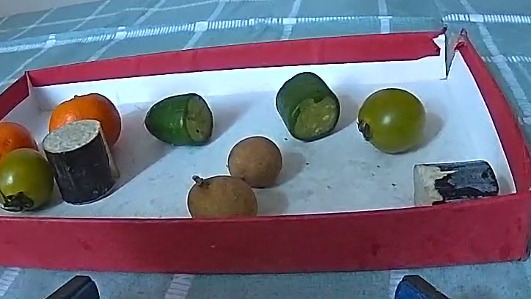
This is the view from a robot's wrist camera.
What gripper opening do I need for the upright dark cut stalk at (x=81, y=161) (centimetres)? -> Approximately 3.3 cm.
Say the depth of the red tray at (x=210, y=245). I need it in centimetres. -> Approximately 21.8 cm.
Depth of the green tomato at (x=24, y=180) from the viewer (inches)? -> Approximately 10.8 in.
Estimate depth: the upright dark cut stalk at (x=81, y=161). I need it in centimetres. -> Approximately 27.6 cm.
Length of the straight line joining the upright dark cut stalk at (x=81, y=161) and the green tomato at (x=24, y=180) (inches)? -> Approximately 1.3 in.
